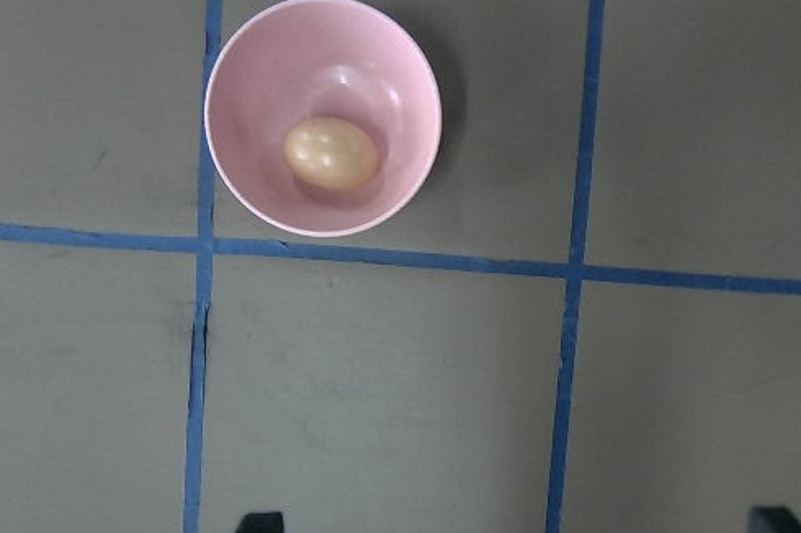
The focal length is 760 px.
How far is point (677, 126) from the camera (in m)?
0.481
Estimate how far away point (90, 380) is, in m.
0.500
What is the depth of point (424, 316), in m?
0.493
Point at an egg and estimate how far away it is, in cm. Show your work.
Position in the image: (331, 154)
Opposite edges: (285, 156), (378, 156)
Apparent span = 378 - 285 = 93 px
Real span: about 5.7 cm
Distance from the camera = focal length * real span / apparent span = 760 * 5.7 / 93 = 46.6 cm
